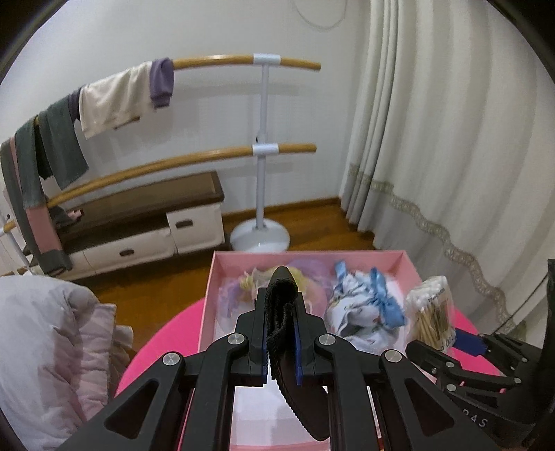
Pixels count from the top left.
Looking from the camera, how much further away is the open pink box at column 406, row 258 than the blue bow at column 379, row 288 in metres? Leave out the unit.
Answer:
0.076
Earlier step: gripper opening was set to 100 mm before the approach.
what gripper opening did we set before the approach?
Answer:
The gripper opening was set to 100 mm.
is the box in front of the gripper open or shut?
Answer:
open at the top
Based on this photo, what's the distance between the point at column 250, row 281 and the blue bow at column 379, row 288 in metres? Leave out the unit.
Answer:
0.161
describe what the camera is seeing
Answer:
A black robot gripper is over an open pink-edged box with soft items in it, in a room with wooden rails holding cloths, drawers at the back and a pale curtain on the right.
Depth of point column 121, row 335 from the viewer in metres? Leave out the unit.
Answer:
0.539
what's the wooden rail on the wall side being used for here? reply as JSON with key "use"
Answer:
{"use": "hanging clothes and towels"}
